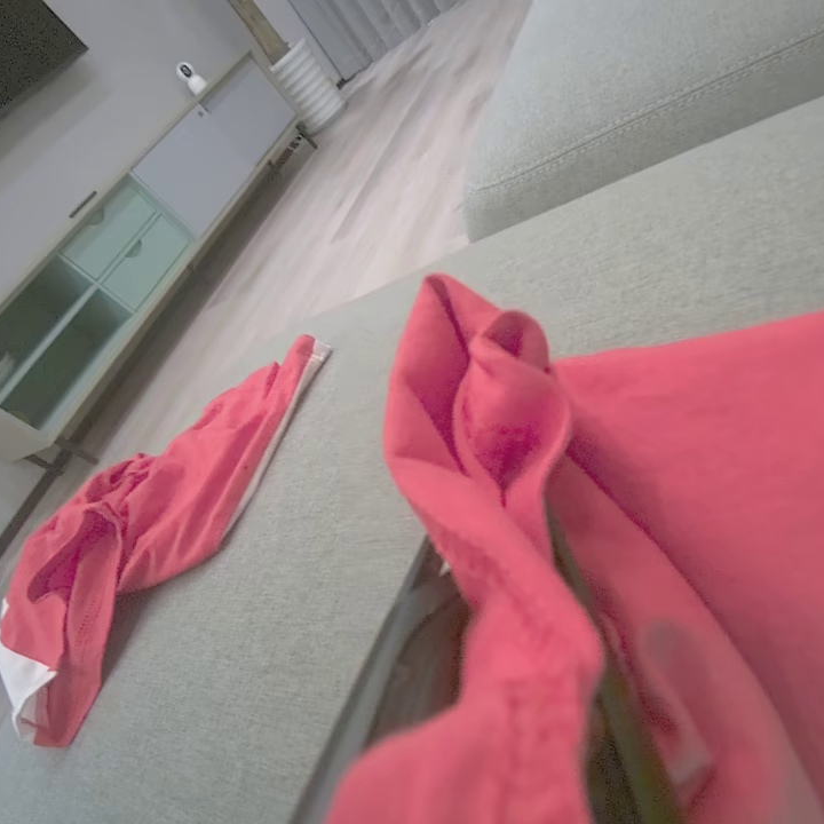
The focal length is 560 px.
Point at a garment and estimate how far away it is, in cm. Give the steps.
Location: (148, 516)
Endpoints: (8, 693), (253, 373)
Size in the image = √((253 − 8)² + (693 − 373)²) = 403 px
Physical size ≈ 24.3 cm
Depth = focal length × physical size ÷ size in the image = 560 × 24.3 ÷ 403 = 33.8 cm
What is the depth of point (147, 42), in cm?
252.8
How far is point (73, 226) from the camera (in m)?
1.88
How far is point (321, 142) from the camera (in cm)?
288.5
